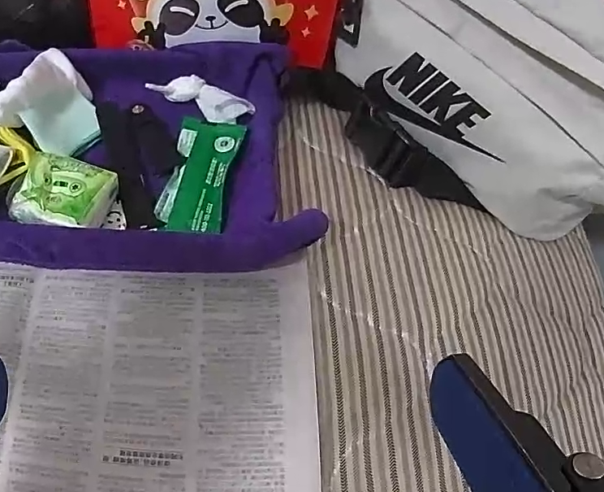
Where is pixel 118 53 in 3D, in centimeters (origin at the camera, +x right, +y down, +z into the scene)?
(-16.7, -18.0, 42.0)

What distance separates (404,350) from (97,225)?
0.767 ft

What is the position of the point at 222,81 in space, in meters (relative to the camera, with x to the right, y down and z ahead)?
(-0.071, -0.150, 0.436)

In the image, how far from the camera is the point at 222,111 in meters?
0.412

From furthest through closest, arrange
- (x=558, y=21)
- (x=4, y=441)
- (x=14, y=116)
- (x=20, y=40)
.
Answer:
(x=20, y=40) > (x=14, y=116) > (x=558, y=21) > (x=4, y=441)

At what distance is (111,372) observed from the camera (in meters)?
0.297

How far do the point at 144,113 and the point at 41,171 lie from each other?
0.119m

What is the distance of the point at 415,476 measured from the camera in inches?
11.42

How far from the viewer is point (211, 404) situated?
29.7 cm

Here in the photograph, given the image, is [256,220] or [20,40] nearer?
[256,220]

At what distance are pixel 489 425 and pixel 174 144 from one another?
36.2 cm

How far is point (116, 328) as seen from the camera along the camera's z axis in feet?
1.030

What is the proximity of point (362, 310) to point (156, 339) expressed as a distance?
14.3 cm

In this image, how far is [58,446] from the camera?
0.262 m

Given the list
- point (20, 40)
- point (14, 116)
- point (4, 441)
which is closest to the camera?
point (4, 441)

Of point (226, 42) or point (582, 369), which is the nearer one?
point (582, 369)

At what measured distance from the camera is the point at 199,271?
0.346m

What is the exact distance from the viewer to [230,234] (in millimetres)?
326

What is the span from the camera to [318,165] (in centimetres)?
42.5

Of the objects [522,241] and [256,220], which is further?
[522,241]

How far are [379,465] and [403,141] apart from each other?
0.247m

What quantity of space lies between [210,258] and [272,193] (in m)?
0.063

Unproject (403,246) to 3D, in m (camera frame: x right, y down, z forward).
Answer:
(0.080, 0.001, 0.390)
